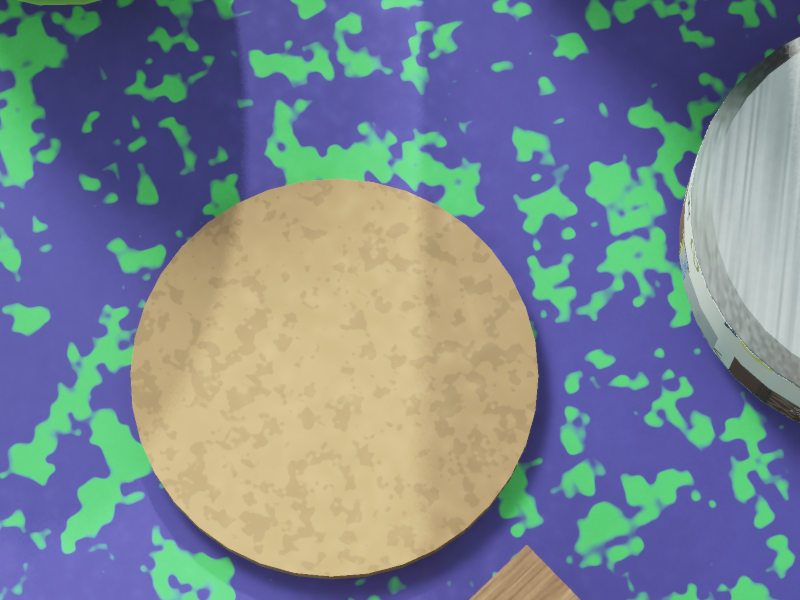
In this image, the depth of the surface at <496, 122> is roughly 62.8 cm.
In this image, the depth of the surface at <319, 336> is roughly 61.2 cm.
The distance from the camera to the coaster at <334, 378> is 60.9 cm.
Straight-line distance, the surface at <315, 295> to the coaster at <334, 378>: 1.9 cm.
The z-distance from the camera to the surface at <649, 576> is 60.3 cm.
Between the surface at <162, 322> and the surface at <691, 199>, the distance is 11.5 cm.
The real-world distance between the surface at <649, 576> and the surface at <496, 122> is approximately 10.4 cm.
